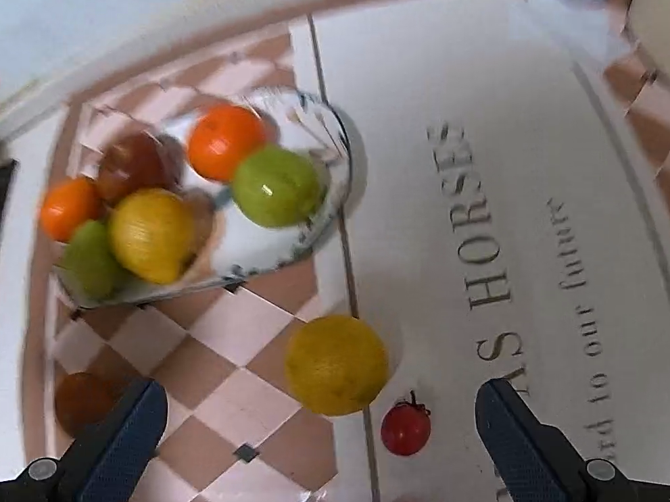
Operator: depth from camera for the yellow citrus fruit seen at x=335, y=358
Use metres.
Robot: Maybe 0.212 metres.
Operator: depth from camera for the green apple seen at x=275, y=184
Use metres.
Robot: Maybe 0.250 metres.
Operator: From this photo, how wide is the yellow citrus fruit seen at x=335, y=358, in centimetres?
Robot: That'd be about 5.5 centimetres.
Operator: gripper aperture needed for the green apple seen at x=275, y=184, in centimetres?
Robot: About 5.3 centimetres.
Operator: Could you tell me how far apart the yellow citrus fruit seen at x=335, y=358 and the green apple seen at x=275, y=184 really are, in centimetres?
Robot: Looks like 11.0 centimetres.
